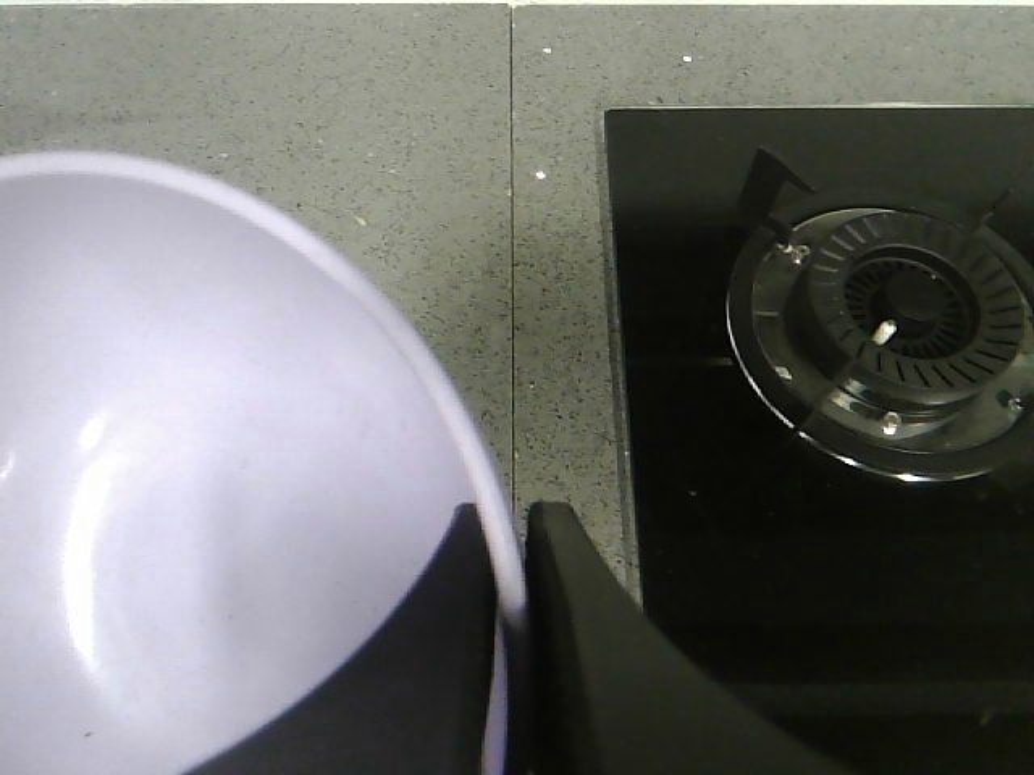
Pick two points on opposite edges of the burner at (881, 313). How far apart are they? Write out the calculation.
Physical span ~ 14.7 cm
Endpoints: (881, 209), (881, 472)
Apparent span = 472 - 209 = 263 px
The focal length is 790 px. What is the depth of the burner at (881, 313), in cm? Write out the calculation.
Depth = focal length * physical span / apparent span = 790 * 14.7 / 263 = 44.2 cm
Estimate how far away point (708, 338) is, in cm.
44.4
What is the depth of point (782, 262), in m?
0.454
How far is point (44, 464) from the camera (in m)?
0.157
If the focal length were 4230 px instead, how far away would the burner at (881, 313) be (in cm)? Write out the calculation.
Depth = focal length * physical span / apparent span = 4230 * 14.7 / 263 = 236.4 cm
